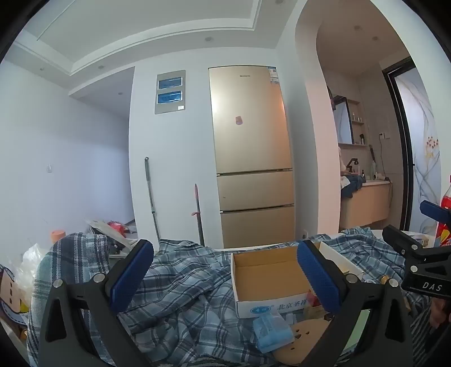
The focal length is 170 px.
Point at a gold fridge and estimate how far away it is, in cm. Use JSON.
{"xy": [251, 152], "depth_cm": 111.8}
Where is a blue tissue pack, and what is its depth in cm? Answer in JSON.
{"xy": [271, 333], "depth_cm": 14.4}
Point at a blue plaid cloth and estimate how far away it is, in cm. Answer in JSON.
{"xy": [180, 285], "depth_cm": 29.5}
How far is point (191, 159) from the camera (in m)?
1.620
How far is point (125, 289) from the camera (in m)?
0.065
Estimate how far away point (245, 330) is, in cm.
18.6
